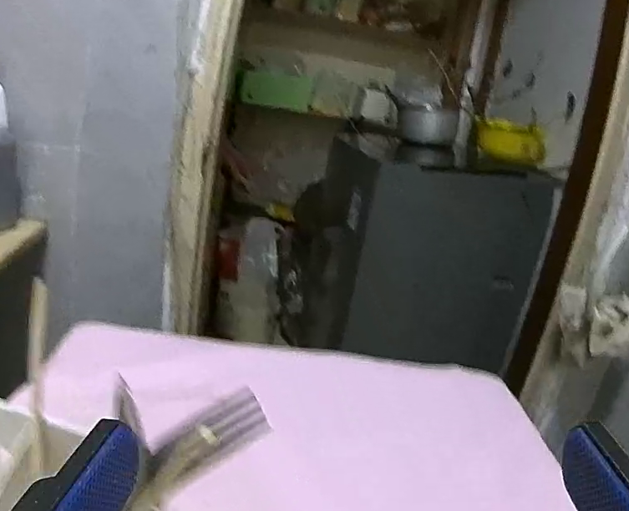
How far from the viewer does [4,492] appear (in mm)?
160

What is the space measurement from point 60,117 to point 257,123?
1292 millimetres

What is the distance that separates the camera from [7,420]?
0.627 ft

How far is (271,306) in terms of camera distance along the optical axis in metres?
1.806

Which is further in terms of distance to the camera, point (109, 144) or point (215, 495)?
point (109, 144)

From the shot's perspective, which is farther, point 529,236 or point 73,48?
point 529,236

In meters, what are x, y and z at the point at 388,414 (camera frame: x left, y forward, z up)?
(-0.066, 0.444, -0.143)

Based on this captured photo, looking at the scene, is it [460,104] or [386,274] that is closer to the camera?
[386,274]

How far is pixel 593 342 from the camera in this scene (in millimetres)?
754

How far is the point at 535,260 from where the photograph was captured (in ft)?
4.189

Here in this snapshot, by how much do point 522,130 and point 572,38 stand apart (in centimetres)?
32.8

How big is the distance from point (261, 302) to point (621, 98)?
4.340ft

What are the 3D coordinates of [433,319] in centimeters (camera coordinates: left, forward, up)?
(-30.2, 127.5, -16.2)

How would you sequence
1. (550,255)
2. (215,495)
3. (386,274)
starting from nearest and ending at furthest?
(215,495), (550,255), (386,274)

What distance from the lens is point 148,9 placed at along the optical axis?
65.5 centimetres

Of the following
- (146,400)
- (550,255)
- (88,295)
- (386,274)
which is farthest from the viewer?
(386,274)

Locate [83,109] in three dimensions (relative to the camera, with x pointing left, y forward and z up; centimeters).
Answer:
(34.6, 69.2, 21.8)

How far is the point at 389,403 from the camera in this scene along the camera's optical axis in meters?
0.460

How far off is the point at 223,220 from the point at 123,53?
1135 millimetres

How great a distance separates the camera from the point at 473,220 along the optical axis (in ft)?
3.933

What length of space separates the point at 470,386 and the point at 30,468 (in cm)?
44.0

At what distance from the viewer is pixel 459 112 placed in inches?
55.61

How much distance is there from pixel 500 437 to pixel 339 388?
0.160 m
